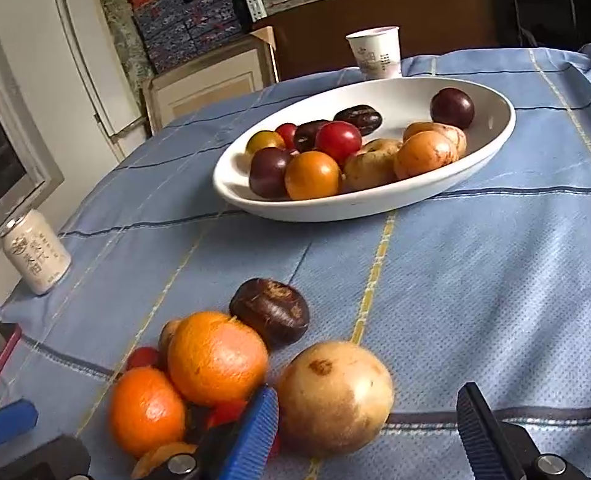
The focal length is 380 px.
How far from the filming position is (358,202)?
0.697ft

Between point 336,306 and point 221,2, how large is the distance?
62.48 inches

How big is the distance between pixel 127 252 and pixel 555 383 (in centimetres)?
36.4

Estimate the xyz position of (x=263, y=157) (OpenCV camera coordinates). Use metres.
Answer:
(-0.025, -0.062, 0.283)

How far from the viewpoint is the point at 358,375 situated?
0.127 metres

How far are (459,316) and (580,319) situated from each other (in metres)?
0.061

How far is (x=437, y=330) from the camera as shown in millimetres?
165

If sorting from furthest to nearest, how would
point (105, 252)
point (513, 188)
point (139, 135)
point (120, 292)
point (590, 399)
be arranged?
point (139, 135)
point (105, 252)
point (120, 292)
point (513, 188)
point (590, 399)

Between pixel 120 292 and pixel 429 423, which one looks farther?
pixel 120 292

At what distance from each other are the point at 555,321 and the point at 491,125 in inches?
7.35

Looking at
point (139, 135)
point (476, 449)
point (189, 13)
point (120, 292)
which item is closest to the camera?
point (476, 449)

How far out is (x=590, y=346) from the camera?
0.123 metres

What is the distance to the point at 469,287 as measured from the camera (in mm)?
178

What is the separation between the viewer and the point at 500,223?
0.675 feet

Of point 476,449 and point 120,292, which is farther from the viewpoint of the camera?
point 120,292

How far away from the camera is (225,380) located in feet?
0.493

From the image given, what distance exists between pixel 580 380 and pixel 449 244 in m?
0.110

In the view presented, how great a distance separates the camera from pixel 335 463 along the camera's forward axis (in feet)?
0.431

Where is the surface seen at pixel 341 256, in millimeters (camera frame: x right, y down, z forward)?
(28, 10, 230)

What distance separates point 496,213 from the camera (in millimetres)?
213

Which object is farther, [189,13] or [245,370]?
[189,13]

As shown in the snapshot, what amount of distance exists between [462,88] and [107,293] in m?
0.381

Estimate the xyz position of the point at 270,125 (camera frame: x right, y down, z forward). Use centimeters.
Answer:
(-2.9, -12.1, 39.2)
